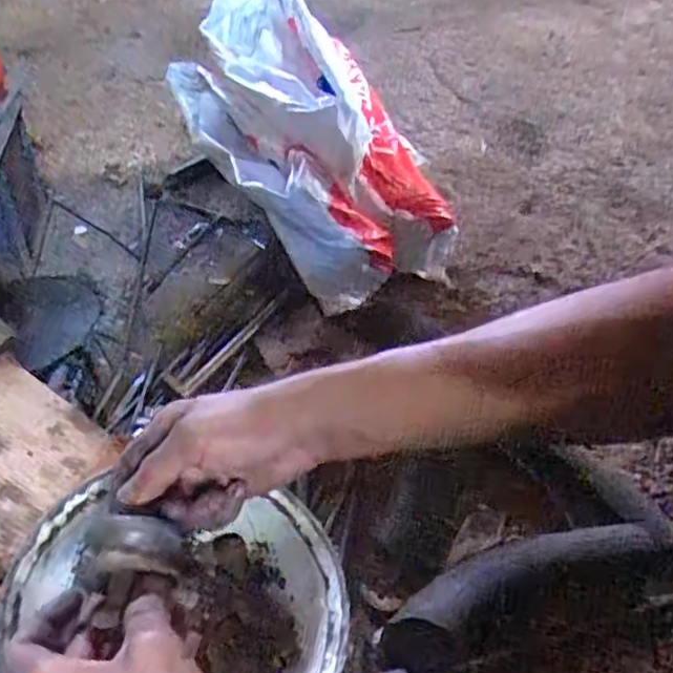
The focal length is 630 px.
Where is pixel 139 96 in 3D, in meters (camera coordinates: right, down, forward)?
(-0.369, -0.448, 1.171)

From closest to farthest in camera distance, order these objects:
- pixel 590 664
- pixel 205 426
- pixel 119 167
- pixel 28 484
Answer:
pixel 205 426, pixel 28 484, pixel 590 664, pixel 119 167

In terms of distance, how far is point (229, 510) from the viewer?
1.238 feet

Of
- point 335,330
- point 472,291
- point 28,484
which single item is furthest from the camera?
point 472,291

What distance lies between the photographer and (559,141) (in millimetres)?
1073

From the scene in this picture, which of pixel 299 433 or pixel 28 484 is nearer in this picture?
pixel 299 433

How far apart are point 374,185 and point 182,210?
1.070ft

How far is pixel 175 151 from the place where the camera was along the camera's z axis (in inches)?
40.65

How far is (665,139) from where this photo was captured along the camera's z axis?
3.633 ft

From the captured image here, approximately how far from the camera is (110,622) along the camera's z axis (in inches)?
12.63

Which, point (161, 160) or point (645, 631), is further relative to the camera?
point (161, 160)

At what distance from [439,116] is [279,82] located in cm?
49.0

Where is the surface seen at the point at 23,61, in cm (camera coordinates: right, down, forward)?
(-62.2, -54.7, 124.0)

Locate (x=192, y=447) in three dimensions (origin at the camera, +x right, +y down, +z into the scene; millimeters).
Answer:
(-80, 62, 346)

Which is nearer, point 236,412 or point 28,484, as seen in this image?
point 236,412

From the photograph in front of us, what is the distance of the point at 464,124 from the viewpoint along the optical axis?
1.131m

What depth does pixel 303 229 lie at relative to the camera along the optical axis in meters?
0.694

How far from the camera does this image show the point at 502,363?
1.154ft

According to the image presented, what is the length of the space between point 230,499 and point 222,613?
0.533ft

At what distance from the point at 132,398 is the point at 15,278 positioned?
26.7 centimetres

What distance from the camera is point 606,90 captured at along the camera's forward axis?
3.997ft

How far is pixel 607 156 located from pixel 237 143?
2.004 feet

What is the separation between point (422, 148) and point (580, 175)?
0.253 m
